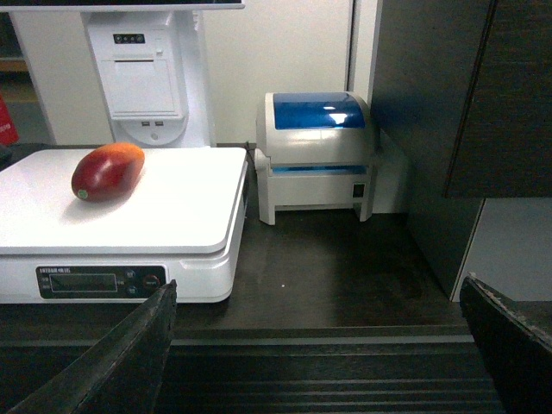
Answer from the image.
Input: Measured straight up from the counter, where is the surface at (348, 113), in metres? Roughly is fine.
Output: 0.16 meters
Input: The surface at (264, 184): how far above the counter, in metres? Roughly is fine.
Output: 0.07 meters
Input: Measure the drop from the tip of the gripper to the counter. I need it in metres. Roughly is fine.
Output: 0.22 meters
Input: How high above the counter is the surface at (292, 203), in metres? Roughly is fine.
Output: 0.04 meters
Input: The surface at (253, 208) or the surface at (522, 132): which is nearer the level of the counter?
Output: the surface at (253, 208)
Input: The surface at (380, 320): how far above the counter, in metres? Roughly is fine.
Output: 0.00 meters
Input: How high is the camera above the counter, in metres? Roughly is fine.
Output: 0.29 meters
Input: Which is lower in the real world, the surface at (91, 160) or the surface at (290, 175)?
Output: the surface at (290, 175)
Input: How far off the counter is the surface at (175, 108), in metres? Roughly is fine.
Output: 0.14 meters
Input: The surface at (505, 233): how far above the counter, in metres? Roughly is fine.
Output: 0.10 meters
